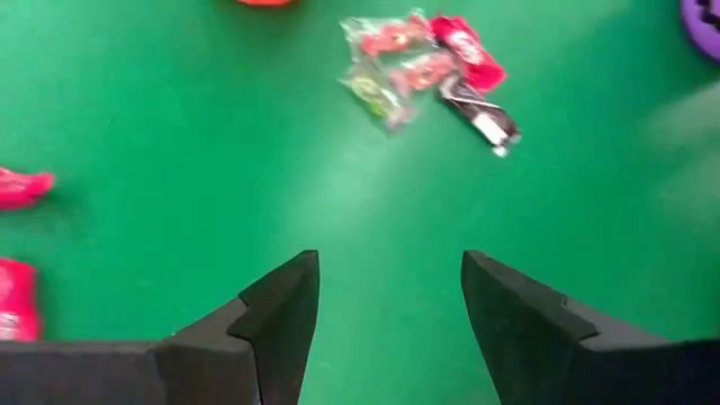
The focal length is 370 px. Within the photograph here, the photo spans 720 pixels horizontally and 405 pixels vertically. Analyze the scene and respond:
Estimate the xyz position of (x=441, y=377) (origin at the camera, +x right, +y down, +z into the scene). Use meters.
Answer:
(0.066, 0.144, 0.305)

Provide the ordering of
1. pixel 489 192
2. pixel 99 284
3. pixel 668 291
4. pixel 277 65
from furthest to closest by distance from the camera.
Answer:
1. pixel 668 291
2. pixel 489 192
3. pixel 277 65
4. pixel 99 284

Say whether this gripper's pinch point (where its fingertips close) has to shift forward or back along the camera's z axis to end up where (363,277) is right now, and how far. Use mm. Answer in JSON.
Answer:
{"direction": "forward", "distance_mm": 188}

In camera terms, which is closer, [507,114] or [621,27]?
[507,114]

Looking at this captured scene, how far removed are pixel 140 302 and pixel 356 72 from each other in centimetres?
24.4

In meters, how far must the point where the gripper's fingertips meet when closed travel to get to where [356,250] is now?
0.190

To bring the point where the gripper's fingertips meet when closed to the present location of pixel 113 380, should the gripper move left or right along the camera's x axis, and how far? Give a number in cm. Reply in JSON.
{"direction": "left", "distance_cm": 3.5}

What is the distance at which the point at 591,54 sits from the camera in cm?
38.3

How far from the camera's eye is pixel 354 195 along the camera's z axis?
303 millimetres

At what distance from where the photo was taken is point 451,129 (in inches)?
13.05

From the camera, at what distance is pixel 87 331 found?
0.804 ft

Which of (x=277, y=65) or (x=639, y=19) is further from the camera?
(x=639, y=19)

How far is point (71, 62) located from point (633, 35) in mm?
538

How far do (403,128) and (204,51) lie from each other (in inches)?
6.78

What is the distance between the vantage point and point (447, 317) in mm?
312

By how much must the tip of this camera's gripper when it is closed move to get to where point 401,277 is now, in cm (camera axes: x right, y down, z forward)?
(2.2, 4.1, 19.6)

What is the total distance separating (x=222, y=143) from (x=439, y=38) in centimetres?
21.1

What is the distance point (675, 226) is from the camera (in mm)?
388

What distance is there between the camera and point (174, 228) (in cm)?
26.5

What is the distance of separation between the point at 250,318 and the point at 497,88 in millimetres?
347

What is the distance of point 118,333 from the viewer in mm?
250

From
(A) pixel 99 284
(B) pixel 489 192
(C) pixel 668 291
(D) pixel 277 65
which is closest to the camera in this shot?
(A) pixel 99 284

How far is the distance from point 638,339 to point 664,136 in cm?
45.6

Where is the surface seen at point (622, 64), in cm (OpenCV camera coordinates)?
(28.4, -15.4, 39.3)

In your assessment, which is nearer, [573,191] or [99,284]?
[99,284]

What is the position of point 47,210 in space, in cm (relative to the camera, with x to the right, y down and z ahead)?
(-21.5, 0.4, 24.6)

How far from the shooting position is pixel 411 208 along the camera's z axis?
314 mm
